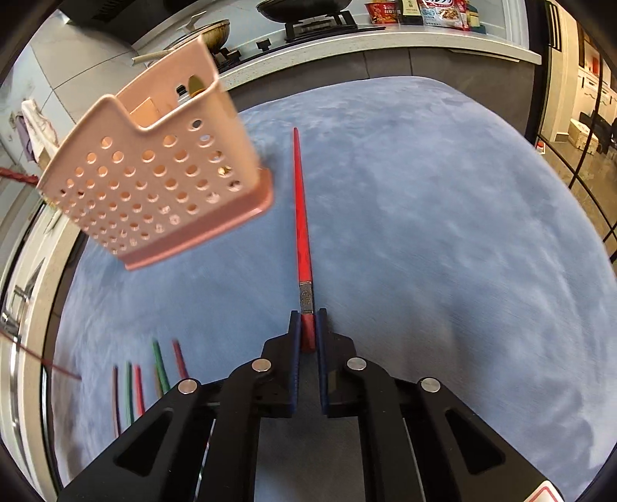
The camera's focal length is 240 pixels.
the spot at (136, 311) or the spot at (152, 151) nearer to camera
spot at (152, 151)

Which of these is closer to the viewer: the spot at (302, 160) or the spot at (356, 84)?
spot at (302, 160)

Is the spot at (163, 316) less than 74 mm away from where the picture was taken? (Y/N)
N.

